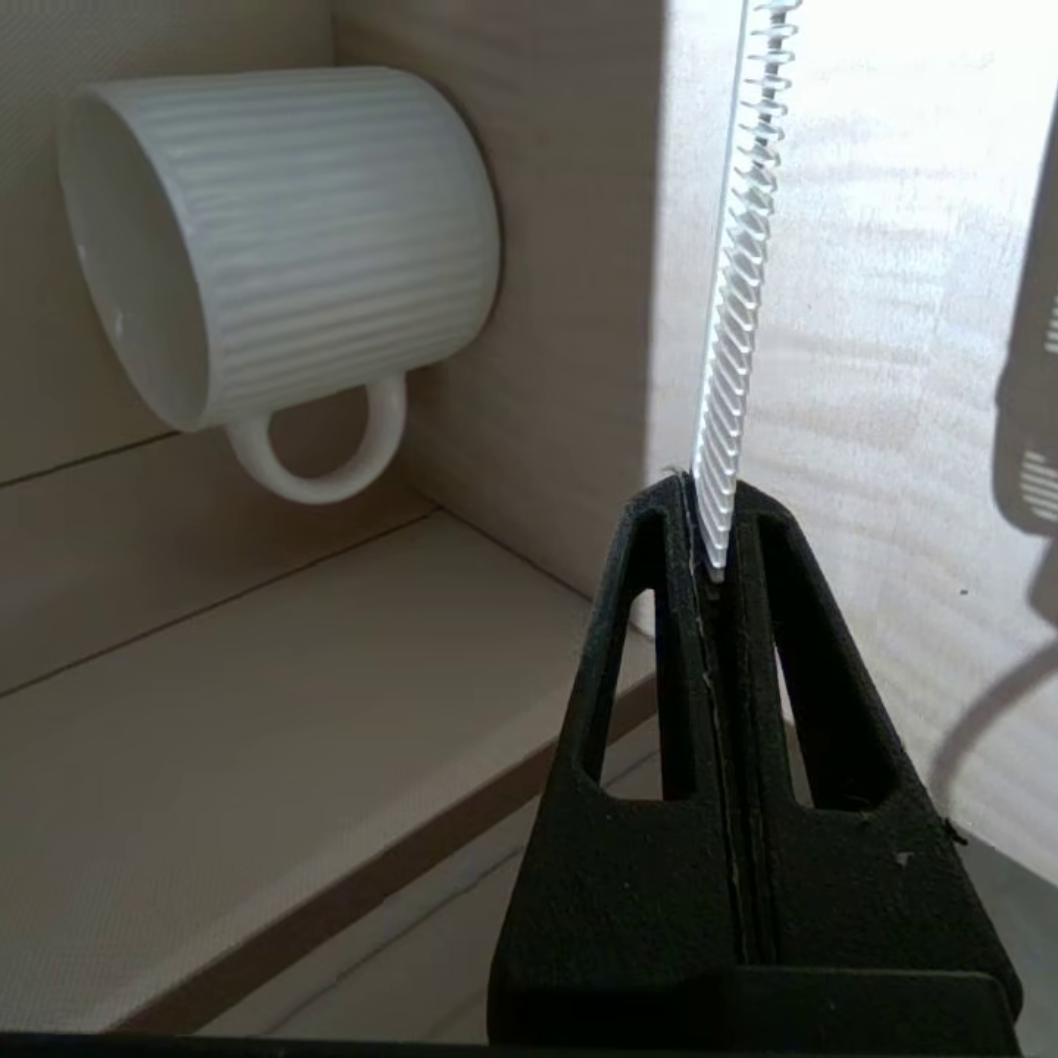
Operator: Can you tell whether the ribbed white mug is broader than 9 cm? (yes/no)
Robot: Yes
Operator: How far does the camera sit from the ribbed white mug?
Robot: I'd estimate 24.3 cm.
